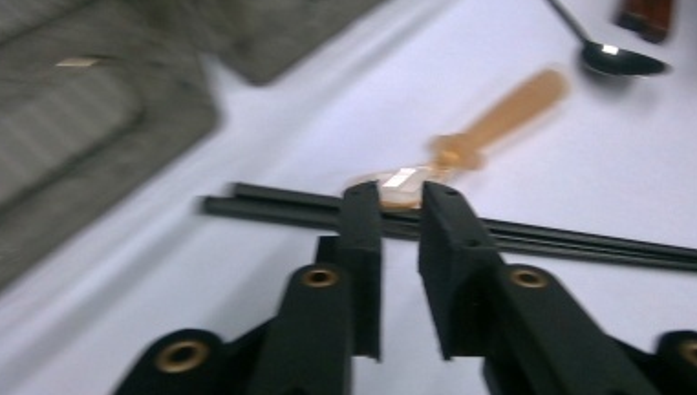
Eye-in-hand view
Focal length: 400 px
For this image, determine the depth of the chopsticks @ (600, 245). Give it in cm. Roughly is fine.
Answer:
Somewhere near 16 centimetres.
The point at (524, 128) is how far from the camera, in cm? Roughly is fine.
Answer:
19 centimetres or so.
Estimate depth: the amber-handled spoon @ (511, 110). Give it in cm. Roughly is fine.
Answer:
Roughly 18 centimetres from the viewpoint.
For this image, determine the depth of the point at (591, 253). Give it in cm. Roughly is fine.
Answer:
Maybe 16 centimetres.
What is the distance between the camera and the point at (610, 117), in cm? Roughly is fine.
Answer:
Close to 20 centimetres.
distance from camera to the point at (511, 392), in cm? Roughly is fine.
Answer:
Depth: 6 centimetres.
